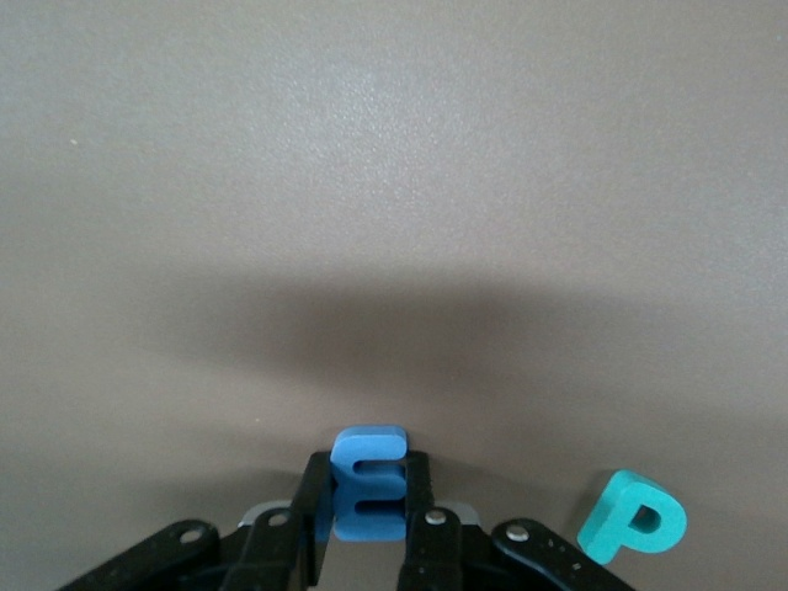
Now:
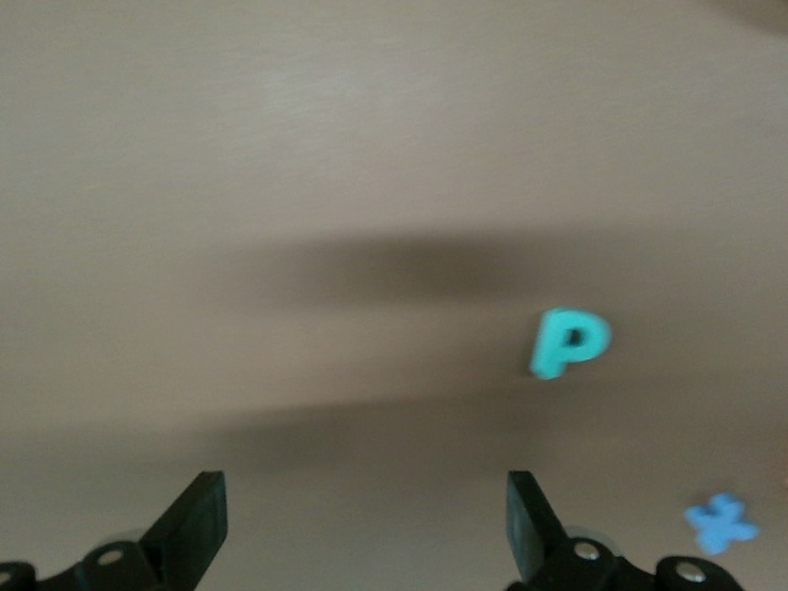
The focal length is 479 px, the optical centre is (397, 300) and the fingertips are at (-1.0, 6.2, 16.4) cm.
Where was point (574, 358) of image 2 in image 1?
[635, 546]
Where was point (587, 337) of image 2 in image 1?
[659, 524]
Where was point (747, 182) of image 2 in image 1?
out of view
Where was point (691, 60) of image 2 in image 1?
out of view
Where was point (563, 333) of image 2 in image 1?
[631, 507]
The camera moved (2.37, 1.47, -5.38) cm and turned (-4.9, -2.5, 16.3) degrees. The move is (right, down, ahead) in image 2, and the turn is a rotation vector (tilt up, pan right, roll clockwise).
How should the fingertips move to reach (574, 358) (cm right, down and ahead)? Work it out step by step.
Match in image 1: (635, 546)
Lens distortion: small
Without the rotation = (635, 546) rotated by (4.9, 2.5, -16.3) degrees = (707, 425)
Disparity in x = 707 - 574 = 133 px
Pixels from centre = 707 - 397 = 310 px
Depth = (focal length * move right - pixels from centre * move ahead) / disparity = (479 * 2.37 - 310 * (-5.38)) / 133 = (1135.23 - (-1667.8)) / 133 = 2803.03 / 133 = 21.1 cm
Right of the camera = (x - centre x) * depth / focal length = (574 - 397) * 21.1 / 479 = 7.8 cm
Down from the camera = (y - centre y) * depth / focal length = (358 - 300) * 21.1 / 479 = 2.6 cm
Offset = (right, down, depth) - fingertips = (7.8, 2.6, 21.1) - (-1.0, 6.2, 16.4) = (8.8, -3.6, 4.7) cm
Between the fingers? no
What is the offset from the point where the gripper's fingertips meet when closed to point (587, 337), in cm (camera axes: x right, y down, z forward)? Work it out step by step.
Match in image 1: (659, 524)
Lens distortion: small
Without the rotation = (659, 524) rotated by (4.9, 2.5, -16.3) degrees = (726, 398)
Disparity in x = 726 - 587 = 139 px
Pixels from centre = 726 - 397 = 329 px
Depth = (focal length * move right - pixels from centre * move ahead) / disparity = (479 * 2.37 - 329 * (-5.38)) / 139 = (1135.23 - (-1770.02)) / 139 = 2905.25 / 139 = 20.9 cm
Right of the camera = (x - centre x) * depth / focal length = (587 - 397) * 20.9 / 479 = 8.3 cm
Down from the camera = (y - centre y) * depth / focal length = (337 - 300) * 20.9 / 479 = 1.6 cm
Offset = (right, down, depth) - fingertips = (8.3, 1.6, 20.9) - (-1.0, 6.2, 16.4) = (9.3, -4.6, 4.5) cm
Between the fingers? no
